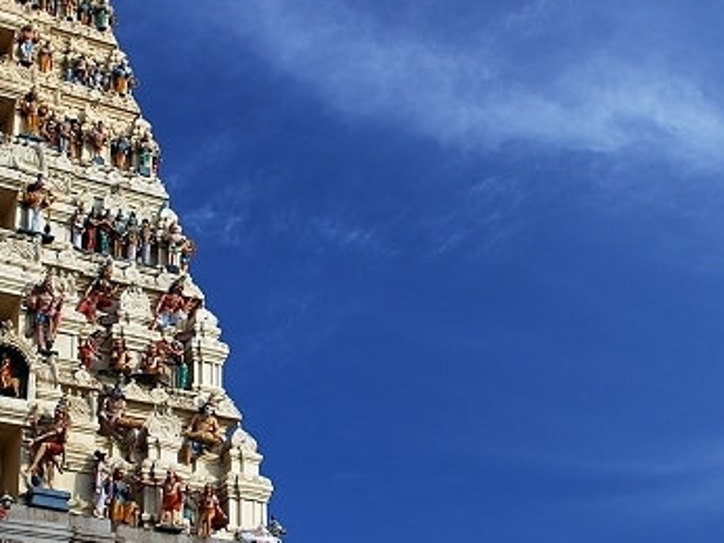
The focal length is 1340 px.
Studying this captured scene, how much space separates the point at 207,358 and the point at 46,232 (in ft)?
14.8

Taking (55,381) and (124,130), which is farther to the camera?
(124,130)

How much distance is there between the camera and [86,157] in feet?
105

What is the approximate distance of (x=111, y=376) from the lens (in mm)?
27938

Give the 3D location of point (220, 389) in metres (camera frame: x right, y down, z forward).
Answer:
(-3.06, 2.54, 28.71)

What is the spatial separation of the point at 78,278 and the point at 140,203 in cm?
300

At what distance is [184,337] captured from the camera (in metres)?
29.2

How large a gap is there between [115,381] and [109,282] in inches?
93.8

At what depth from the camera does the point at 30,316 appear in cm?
2773

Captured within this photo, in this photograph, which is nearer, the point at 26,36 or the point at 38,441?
the point at 38,441

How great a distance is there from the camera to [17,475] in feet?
85.4

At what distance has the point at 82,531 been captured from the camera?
24.6 meters

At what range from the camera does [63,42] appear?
34.2m

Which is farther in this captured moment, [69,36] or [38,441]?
[69,36]

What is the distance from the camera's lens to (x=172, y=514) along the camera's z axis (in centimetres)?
2613

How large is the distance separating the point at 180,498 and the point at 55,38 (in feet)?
44.4

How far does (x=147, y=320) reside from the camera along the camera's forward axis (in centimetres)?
2892

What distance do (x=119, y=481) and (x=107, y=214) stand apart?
690 cm

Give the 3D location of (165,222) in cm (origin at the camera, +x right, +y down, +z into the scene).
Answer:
(-452, -112, 3091)

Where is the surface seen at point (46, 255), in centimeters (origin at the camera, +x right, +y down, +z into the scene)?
(-681, -33, 2892)

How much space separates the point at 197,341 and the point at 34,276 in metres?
3.72
